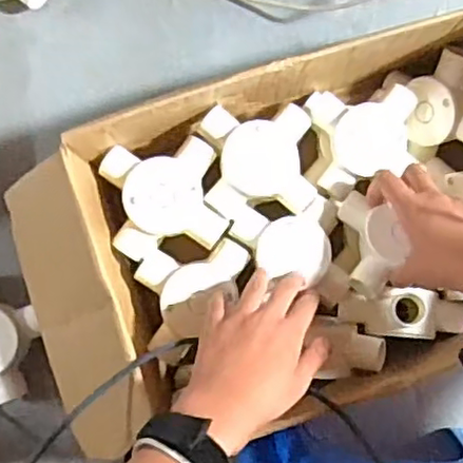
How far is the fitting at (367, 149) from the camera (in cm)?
62.1
